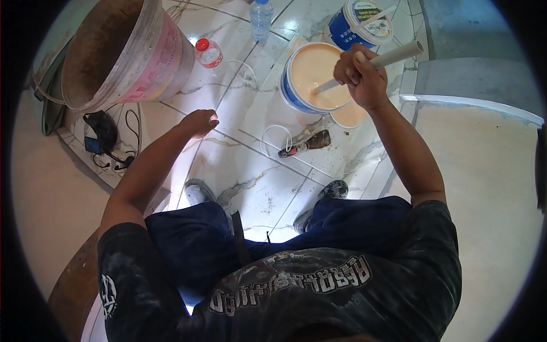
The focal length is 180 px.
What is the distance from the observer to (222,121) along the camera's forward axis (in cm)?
55.7

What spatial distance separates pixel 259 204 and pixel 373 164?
20.47 inches

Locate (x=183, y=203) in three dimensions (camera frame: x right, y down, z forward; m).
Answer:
(-0.393, 0.140, 0.631)

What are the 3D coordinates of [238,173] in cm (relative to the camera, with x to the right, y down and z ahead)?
(-15.0, 1.3, 62.5)

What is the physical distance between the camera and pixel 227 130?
575 millimetres

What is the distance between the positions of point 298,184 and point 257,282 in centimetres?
48.6

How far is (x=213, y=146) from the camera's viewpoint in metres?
0.58

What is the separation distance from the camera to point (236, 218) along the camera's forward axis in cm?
40.1

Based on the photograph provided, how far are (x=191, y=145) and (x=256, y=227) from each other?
0.42 m

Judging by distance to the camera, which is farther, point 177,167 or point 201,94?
point 177,167

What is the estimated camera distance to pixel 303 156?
633 millimetres

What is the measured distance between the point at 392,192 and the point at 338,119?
361mm

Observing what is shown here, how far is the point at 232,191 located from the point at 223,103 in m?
0.32

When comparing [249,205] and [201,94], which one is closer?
[201,94]

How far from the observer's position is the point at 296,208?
2.313 feet

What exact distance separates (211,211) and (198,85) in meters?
0.42

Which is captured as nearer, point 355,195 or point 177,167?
point 177,167

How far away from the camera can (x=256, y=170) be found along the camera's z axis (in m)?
0.63

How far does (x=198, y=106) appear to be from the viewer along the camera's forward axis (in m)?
0.53

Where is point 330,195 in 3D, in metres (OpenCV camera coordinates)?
(0.195, 0.101, 0.662)

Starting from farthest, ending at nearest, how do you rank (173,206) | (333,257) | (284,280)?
(173,206) → (333,257) → (284,280)

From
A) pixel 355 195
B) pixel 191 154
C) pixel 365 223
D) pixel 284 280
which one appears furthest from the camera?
pixel 355 195

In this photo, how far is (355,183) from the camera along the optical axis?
0.72 metres
